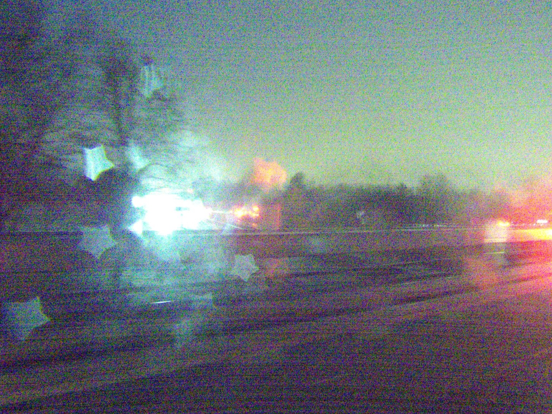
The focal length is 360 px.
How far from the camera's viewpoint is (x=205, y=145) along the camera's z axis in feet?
74.5

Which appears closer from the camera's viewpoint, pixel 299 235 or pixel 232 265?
pixel 232 265

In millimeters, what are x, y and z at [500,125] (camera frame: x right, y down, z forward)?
(2651, -927, 4073)

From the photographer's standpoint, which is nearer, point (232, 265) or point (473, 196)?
point (232, 265)

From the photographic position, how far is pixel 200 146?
887 inches

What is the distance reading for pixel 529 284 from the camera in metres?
4.56

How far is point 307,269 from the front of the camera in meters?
3.00

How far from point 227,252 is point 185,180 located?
21161 millimetres

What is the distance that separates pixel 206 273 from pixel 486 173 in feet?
11.6

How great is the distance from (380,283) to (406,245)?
47cm

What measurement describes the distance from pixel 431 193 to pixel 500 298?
58.0 m

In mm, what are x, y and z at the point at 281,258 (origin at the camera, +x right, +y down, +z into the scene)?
(43, 396, 2865)

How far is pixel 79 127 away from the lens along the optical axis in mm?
18834

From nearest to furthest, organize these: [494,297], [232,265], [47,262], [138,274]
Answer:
[47,262] < [138,274] < [232,265] < [494,297]

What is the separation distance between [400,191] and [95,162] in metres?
53.4

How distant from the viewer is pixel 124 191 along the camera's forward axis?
840 inches

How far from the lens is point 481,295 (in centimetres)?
408

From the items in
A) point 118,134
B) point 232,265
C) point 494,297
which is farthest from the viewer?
point 118,134

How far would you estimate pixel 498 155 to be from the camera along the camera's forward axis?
409cm

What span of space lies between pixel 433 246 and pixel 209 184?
21.2 metres

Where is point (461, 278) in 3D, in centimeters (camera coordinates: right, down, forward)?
(223, 83, 417)

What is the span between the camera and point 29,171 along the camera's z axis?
19.8 meters
